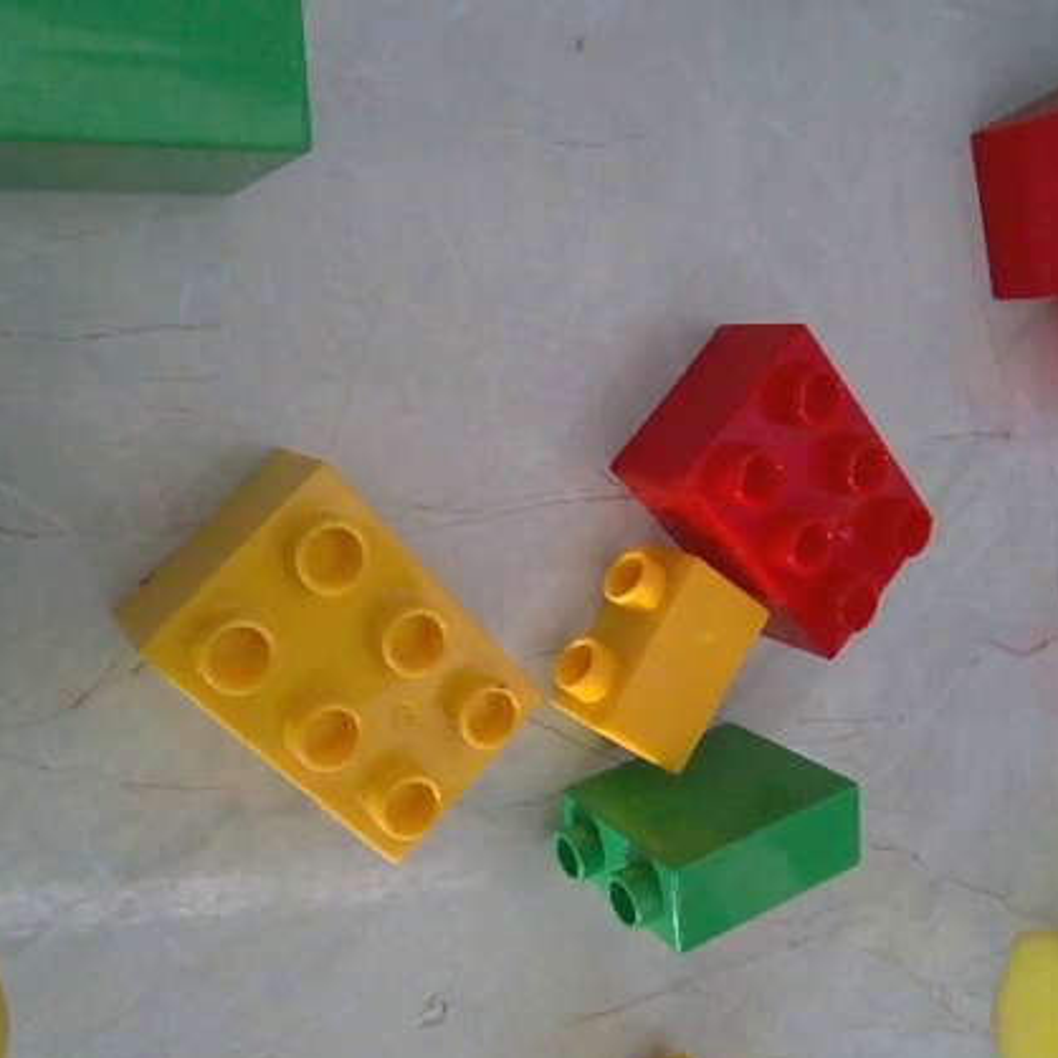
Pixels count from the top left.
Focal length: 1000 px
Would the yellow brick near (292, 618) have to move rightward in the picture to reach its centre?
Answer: Yes
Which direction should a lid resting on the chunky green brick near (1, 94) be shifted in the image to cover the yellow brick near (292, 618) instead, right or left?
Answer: Right
